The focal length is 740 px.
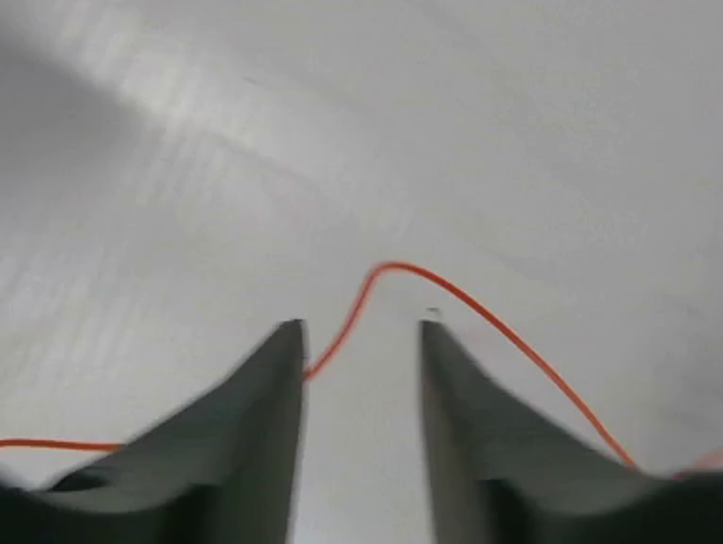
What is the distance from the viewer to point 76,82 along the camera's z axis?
7.22 inches

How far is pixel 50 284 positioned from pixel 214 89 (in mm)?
70

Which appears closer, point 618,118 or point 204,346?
point 204,346

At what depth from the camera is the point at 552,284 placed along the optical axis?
1.061ft

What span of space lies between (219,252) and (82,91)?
0.063m

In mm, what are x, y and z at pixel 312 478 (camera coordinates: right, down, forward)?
(-21, 80, 288)

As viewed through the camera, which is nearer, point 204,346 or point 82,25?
point 82,25

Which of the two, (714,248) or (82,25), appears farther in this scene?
(714,248)

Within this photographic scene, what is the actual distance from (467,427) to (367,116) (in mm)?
162

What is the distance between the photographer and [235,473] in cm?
7.5

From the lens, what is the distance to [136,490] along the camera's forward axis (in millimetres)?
67

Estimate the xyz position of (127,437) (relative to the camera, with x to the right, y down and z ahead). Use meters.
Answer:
(-0.076, 0.052, 0.233)

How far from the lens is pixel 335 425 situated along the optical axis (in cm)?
28.3

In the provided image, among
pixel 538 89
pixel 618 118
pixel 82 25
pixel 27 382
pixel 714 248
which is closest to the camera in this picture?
pixel 82 25

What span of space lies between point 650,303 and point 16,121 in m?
0.308

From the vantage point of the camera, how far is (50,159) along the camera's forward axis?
187mm

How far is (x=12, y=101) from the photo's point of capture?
17.7 centimetres

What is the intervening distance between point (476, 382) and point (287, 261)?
14.2 cm

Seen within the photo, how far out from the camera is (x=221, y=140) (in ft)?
0.693

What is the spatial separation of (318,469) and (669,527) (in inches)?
10.45

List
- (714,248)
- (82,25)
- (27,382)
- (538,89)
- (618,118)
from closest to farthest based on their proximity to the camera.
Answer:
1. (82,25)
2. (27,382)
3. (538,89)
4. (618,118)
5. (714,248)

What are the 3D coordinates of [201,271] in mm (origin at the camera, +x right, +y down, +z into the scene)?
(-50, 0, 224)

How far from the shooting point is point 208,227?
22.0 centimetres
